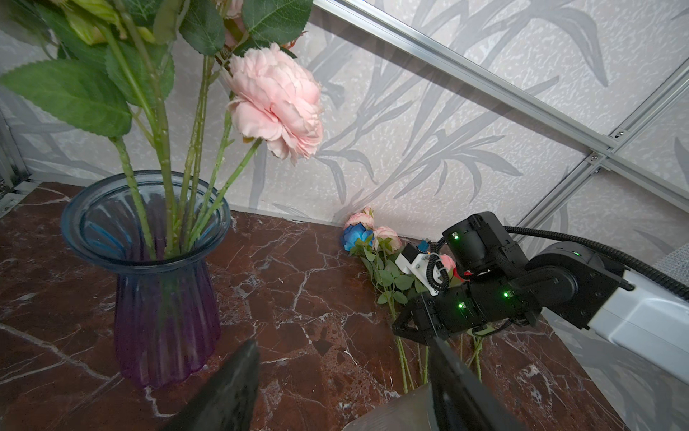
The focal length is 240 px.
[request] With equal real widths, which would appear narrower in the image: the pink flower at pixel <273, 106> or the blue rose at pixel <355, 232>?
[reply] the blue rose
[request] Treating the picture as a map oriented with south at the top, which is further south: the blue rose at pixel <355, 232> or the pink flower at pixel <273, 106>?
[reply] the pink flower
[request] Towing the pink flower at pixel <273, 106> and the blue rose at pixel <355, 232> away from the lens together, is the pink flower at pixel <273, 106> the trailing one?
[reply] yes
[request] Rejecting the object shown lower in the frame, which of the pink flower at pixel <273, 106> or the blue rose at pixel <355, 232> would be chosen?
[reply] the pink flower
